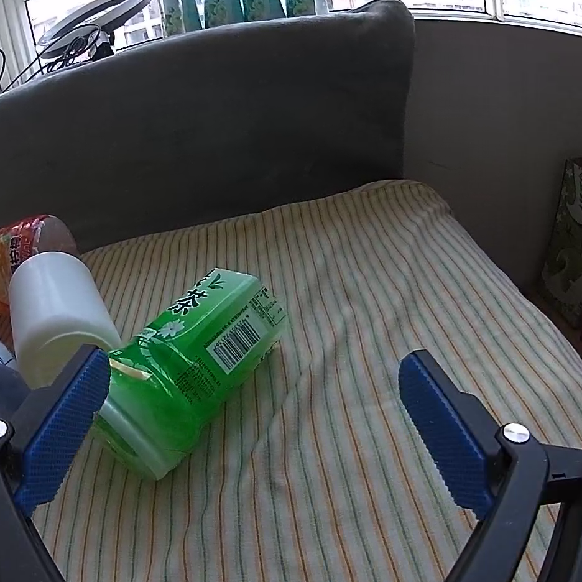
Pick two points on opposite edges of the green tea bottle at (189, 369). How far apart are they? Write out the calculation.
Actual size: about 5.5 cm
Endpoints: (141, 331), (227, 399)
Apparent size = sqrt((227 - 141)^2 + (399 - 331)^2) = 110 px
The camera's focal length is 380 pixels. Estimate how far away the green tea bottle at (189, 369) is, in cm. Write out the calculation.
Distance from the camera = focal length * actual size / apparent size = 380 * 5.5 / 110 = 19.0 cm
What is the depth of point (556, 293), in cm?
48.8
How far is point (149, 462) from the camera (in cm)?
14.6
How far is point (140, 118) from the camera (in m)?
0.381
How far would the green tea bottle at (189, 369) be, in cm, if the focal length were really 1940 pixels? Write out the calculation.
Distance from the camera = focal length * actual size / apparent size = 1940 * 5.5 / 110 = 97.0 cm
